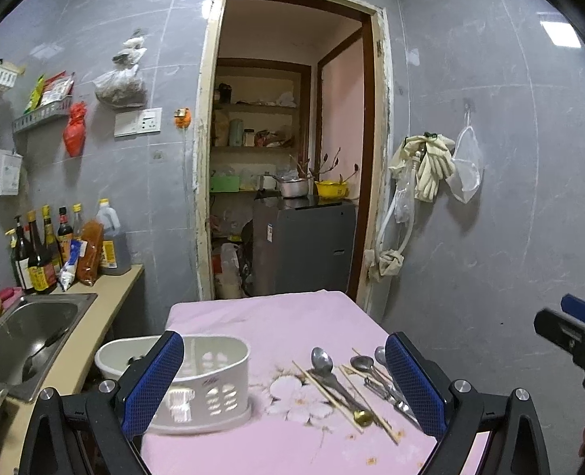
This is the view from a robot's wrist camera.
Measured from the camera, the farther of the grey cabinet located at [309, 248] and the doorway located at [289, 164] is the doorway.
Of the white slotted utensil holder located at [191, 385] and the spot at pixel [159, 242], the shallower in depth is the white slotted utensil holder located at [191, 385].
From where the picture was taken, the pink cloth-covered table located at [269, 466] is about 203 millimeters away.
